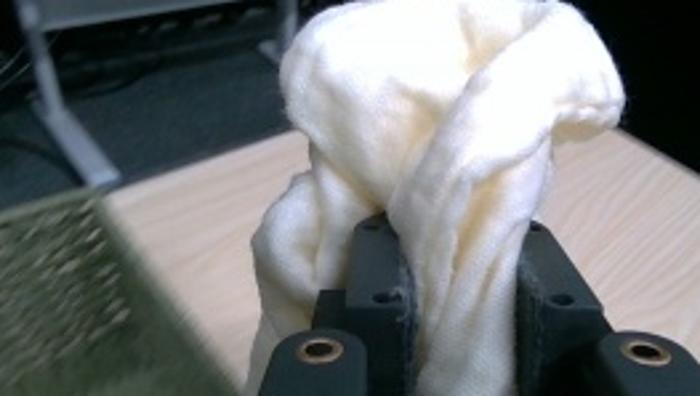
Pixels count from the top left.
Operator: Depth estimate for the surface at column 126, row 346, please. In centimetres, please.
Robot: 36.5 centimetres
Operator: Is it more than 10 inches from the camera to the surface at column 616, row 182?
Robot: yep
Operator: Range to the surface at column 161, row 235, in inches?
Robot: 17.8 inches
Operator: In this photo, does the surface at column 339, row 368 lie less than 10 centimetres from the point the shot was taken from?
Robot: yep
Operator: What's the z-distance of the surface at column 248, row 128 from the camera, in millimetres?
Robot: 1756 millimetres
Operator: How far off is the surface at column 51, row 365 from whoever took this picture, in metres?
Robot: 0.353 metres
